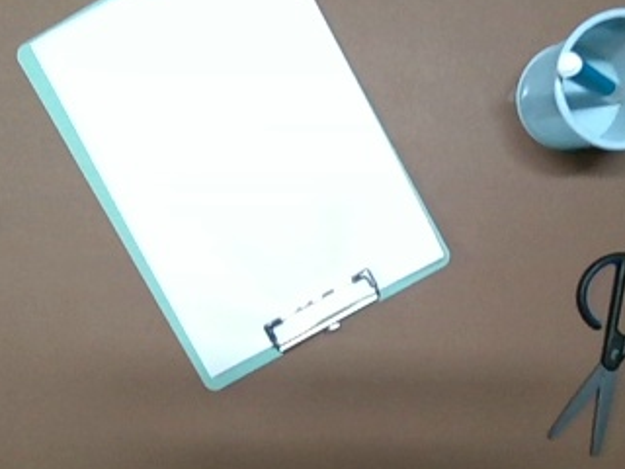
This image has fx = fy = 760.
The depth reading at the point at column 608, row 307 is 0.60 metres.
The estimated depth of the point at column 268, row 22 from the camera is 0.59 metres.
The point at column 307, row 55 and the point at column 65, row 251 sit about 0.24 metres from each other.
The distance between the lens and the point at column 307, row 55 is 0.59 metres.
